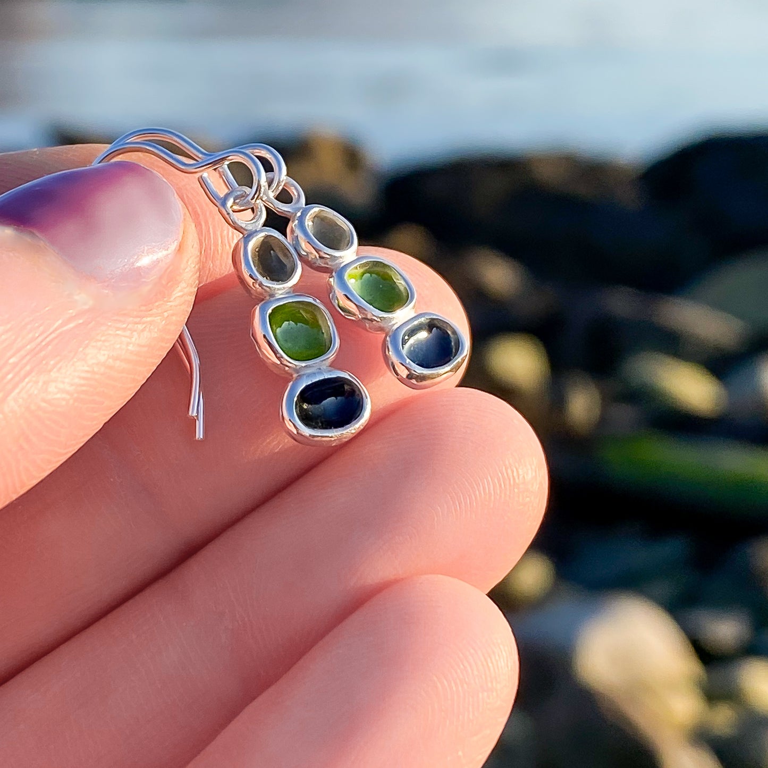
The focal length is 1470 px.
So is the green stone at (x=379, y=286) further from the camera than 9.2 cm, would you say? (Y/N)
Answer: Y.
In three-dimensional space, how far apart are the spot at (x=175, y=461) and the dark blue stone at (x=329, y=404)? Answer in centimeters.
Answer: Taking depth into account, the spot at (x=175, y=461) and the dark blue stone at (x=329, y=404) are 1.7 cm apart.
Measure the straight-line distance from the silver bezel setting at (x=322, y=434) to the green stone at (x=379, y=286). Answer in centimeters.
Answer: The silver bezel setting at (x=322, y=434) and the green stone at (x=379, y=286) are 1.6 cm apart.
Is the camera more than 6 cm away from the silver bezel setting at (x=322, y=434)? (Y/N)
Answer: Y.
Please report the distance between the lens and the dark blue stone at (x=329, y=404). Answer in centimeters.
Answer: The camera sees the dark blue stone at (x=329, y=404) at a depth of 13.2 cm.
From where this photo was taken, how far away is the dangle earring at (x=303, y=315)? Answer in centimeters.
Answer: The camera is separated from the dangle earring at (x=303, y=315) by 13.6 cm.
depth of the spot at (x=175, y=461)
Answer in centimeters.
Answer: The distance from the camera to the spot at (x=175, y=461) comes out to 13.9 cm.
